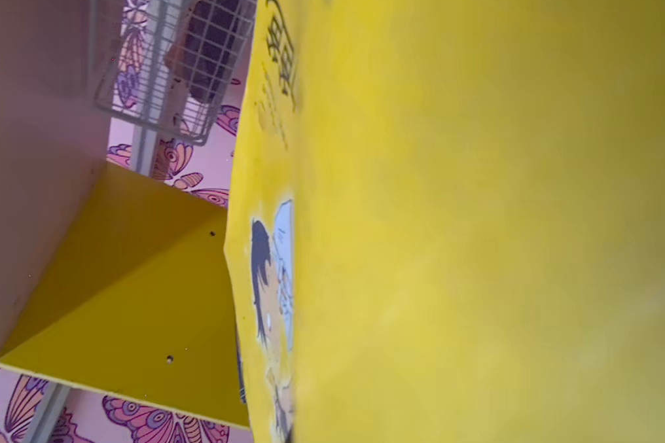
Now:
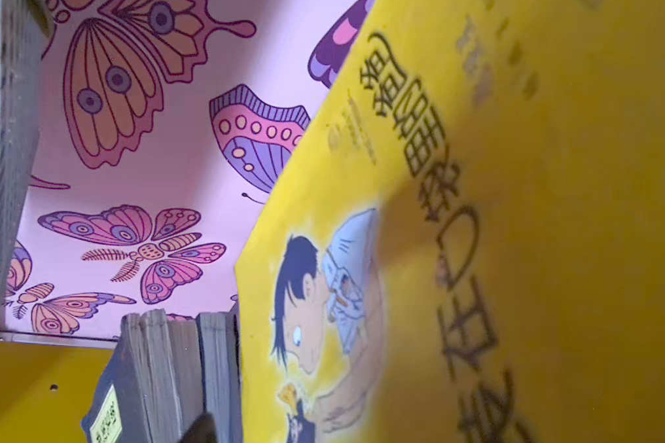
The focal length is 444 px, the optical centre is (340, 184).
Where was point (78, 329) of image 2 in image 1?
hidden
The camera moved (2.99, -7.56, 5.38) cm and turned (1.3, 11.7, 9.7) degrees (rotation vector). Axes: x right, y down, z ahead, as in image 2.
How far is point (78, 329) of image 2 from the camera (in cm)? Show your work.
In image 1: hidden, so can't triangulate
Depth by eye ≈ 70.8 cm
